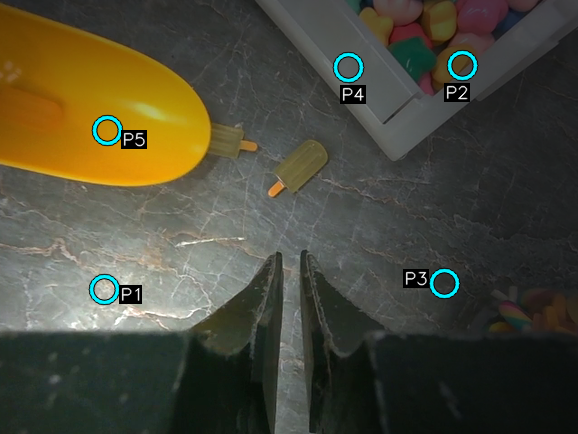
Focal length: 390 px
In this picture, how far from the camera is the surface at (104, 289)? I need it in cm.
Approximately 18.8 cm.

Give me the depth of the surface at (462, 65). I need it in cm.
About 17.9 cm from the camera.

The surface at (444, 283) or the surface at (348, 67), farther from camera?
Looks like the surface at (444, 283).

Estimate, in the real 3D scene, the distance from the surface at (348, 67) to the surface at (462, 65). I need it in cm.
It comes to 5.8 cm.

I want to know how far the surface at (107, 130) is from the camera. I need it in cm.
I'd estimate 17.8 cm.

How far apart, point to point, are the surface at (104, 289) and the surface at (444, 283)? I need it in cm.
My estimate is 16.5 cm.

